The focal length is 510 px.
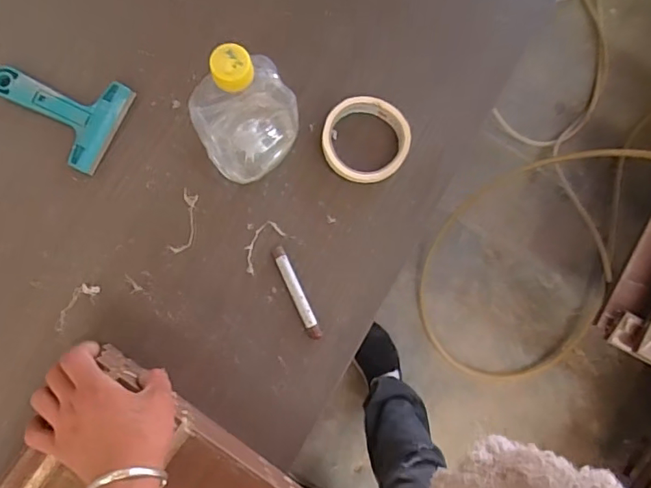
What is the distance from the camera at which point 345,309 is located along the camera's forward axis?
1.772 feet

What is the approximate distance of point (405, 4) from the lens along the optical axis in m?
0.579

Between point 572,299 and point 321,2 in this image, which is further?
point 572,299

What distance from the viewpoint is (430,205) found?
22.06 inches

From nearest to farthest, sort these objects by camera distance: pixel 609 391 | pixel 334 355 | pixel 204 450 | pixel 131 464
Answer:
pixel 131 464 → pixel 204 450 → pixel 334 355 → pixel 609 391

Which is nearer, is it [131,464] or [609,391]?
[131,464]

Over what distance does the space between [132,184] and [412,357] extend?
2.682ft

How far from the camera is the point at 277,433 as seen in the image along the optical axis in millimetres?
524

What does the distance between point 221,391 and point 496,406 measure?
83.5 cm

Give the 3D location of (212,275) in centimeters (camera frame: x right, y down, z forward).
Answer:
(-12.0, 3.3, 54.1)

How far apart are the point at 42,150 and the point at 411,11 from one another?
0.435 meters

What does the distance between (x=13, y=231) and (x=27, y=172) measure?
65 mm

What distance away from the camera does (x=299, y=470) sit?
3.797 ft

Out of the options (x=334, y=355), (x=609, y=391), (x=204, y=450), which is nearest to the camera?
(x=204, y=450)

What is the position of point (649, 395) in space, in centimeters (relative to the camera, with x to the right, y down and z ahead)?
(67.9, 31.8, 106.8)

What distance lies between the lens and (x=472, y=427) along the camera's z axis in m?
1.145

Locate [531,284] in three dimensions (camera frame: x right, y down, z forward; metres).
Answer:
(0.486, 0.096, 1.201)

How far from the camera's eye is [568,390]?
1.172 meters

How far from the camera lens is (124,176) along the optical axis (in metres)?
0.547

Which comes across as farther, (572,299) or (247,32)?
(572,299)

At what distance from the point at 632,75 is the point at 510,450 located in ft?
3.656

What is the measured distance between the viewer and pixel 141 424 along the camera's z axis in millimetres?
420

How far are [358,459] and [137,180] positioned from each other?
0.868m
